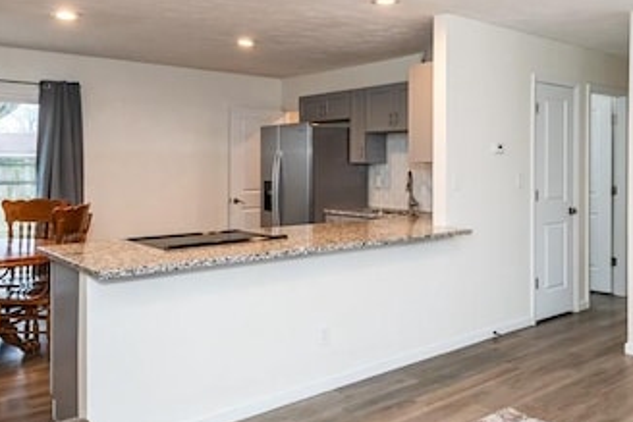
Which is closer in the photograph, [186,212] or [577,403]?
[577,403]

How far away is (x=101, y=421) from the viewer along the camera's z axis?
9.53ft

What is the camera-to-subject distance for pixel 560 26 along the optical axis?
442cm

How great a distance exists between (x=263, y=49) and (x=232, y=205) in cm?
216

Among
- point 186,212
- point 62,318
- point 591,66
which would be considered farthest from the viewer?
point 186,212

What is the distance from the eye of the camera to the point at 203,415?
3.21 meters

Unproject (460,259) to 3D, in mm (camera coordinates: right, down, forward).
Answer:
(1069, 351, 4399)

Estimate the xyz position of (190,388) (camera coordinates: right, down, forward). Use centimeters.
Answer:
(-63, 90, 316)

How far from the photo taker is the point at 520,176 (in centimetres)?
480

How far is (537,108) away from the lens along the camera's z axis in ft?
16.2

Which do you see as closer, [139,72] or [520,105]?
[520,105]

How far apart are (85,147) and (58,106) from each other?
0.49m

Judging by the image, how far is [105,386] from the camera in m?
2.90

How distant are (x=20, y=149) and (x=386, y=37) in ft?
11.6

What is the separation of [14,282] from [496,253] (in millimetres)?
3758

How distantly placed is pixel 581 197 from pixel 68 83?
16.1 ft

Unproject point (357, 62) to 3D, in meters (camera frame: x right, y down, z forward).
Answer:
(0.43, -1.52, 6.06)

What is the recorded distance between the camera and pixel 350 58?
5837 millimetres

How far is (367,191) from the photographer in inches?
250

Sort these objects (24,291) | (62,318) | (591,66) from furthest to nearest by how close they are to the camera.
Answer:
(591,66), (24,291), (62,318)

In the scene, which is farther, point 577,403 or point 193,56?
point 193,56

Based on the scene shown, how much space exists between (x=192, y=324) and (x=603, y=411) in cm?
227

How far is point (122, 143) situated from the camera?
20.5ft
